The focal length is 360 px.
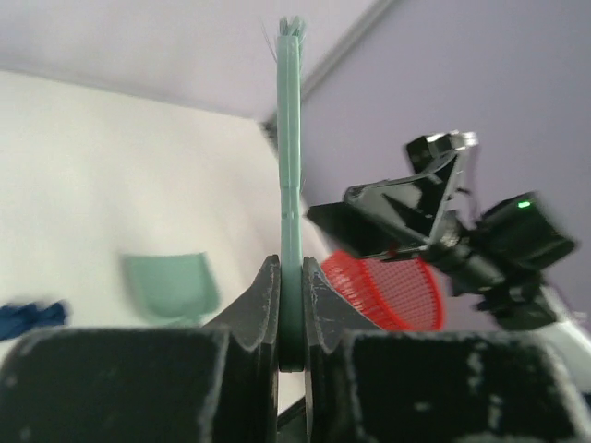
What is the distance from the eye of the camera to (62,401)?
31 millimetres

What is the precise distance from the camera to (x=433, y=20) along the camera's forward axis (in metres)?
0.831

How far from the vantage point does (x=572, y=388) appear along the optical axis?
1.32 inches

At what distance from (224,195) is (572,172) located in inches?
27.99

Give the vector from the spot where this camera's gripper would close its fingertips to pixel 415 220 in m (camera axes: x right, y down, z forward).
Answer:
(0.103, -0.021, 0.165)

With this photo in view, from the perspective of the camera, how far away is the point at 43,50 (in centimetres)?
61.3

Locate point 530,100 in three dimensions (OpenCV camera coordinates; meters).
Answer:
(0.476, -0.255, 0.733)

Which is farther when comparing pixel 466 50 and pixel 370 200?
pixel 466 50

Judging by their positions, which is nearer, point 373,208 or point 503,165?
point 373,208

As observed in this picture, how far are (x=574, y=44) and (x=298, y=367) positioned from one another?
2.847 ft

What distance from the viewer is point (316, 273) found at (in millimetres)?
131

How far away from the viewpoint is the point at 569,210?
27.93 inches

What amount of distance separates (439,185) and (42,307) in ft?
1.596

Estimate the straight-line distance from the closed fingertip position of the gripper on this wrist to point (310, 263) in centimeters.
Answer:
1.1

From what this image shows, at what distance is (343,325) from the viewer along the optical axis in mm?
87

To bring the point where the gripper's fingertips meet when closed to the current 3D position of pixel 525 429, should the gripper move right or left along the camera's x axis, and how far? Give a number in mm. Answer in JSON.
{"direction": "right", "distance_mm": 21}

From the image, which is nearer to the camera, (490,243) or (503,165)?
(490,243)

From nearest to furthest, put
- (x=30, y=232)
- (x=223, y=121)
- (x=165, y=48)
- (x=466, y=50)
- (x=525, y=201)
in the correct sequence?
(x=525, y=201) < (x=30, y=232) < (x=165, y=48) < (x=466, y=50) < (x=223, y=121)

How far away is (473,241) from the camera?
1.206ft

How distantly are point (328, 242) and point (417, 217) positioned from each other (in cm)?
66.8

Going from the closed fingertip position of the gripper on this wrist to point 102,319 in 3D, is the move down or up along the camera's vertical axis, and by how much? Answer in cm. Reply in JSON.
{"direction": "down", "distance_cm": 11.3}

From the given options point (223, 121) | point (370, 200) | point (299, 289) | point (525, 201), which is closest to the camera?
point (299, 289)

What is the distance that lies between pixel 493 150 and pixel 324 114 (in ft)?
1.509

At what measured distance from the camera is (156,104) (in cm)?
80.9

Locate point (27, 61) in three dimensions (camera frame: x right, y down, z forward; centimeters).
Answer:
(-46.8, -28.1, 61.6)

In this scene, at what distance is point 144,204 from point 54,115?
0.211m

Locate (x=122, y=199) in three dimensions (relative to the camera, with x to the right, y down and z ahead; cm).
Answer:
(-30.2, -4.2, 61.4)
